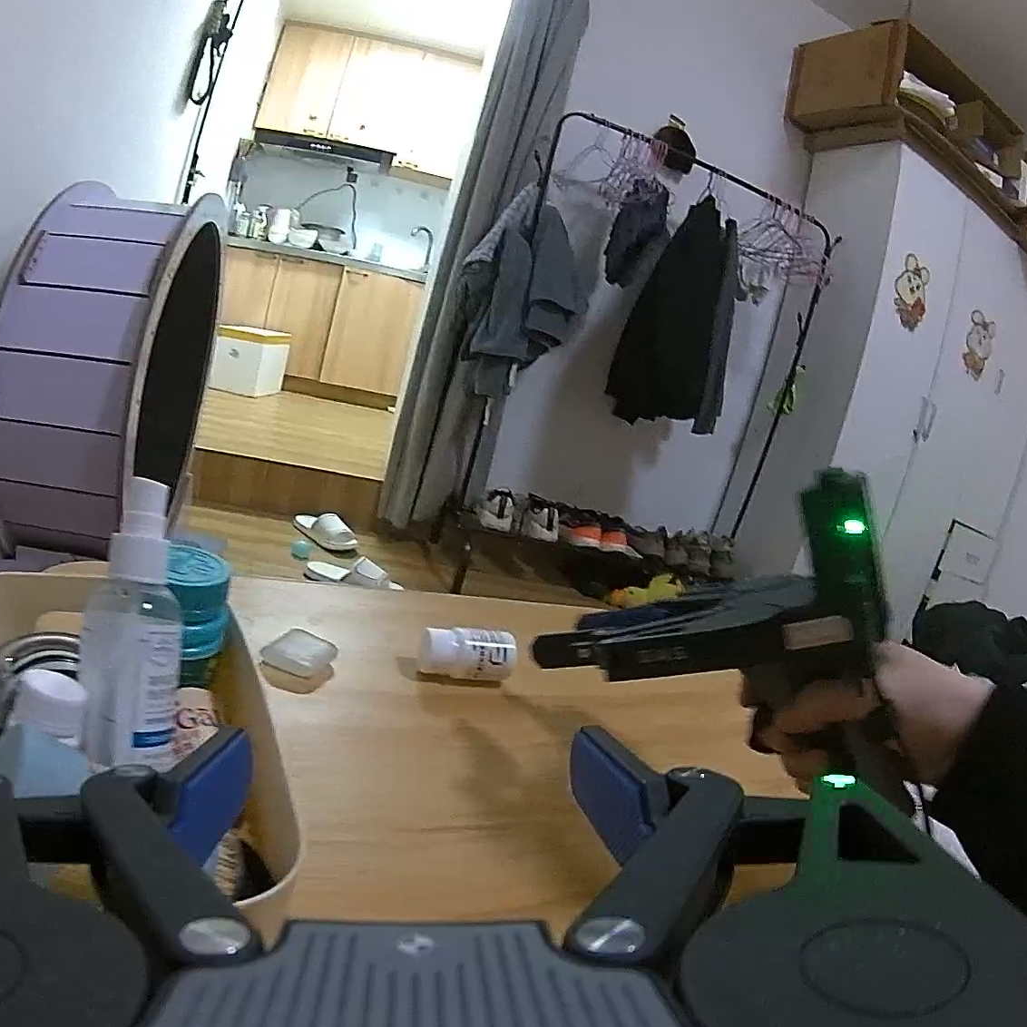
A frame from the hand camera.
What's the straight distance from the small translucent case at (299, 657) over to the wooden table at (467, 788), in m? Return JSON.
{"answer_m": 0.13}

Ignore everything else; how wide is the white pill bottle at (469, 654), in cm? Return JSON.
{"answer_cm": 4}

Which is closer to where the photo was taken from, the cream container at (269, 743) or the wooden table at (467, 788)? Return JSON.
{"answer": "cream container"}

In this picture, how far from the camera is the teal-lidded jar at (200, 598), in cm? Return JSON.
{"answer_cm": 27}

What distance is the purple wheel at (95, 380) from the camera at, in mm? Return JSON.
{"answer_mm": 935}

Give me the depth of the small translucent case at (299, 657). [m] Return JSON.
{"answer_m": 0.40}

